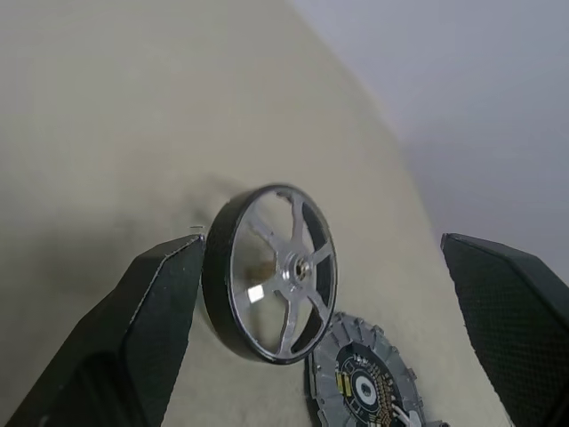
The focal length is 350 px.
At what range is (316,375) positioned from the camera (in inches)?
7.07

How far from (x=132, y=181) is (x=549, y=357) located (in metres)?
0.136

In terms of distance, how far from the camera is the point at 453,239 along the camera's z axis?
0.315 feet

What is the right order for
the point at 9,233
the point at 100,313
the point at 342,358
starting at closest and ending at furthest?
the point at 100,313 → the point at 9,233 → the point at 342,358

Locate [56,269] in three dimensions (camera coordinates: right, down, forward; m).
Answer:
(-0.067, 0.016, 0.101)

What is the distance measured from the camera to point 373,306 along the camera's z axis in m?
0.286

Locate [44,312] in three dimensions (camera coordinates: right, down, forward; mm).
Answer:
(-65, 27, 93)

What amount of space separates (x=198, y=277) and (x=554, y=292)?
0.082m

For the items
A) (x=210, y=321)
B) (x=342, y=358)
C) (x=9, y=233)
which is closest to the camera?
(x=9, y=233)

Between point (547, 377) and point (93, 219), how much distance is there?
12.8 cm

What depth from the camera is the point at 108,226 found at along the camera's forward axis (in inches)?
4.75

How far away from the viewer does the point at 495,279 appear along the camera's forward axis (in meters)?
0.076

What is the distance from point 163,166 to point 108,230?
0.147ft

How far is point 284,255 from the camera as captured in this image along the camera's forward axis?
0.154 metres

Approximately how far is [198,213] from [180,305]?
0.273 feet

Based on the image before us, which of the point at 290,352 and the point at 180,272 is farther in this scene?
the point at 290,352

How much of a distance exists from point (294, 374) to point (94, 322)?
0.445 ft

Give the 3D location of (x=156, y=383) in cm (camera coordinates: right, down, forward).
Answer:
(-2.6, 3.4, 6.8)

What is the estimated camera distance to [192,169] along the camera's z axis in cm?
17.2

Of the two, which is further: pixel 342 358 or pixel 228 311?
pixel 342 358

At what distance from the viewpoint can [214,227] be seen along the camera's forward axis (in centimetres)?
13.6

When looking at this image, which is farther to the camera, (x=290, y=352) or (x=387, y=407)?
(x=387, y=407)

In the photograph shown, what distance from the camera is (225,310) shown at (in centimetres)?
12.3
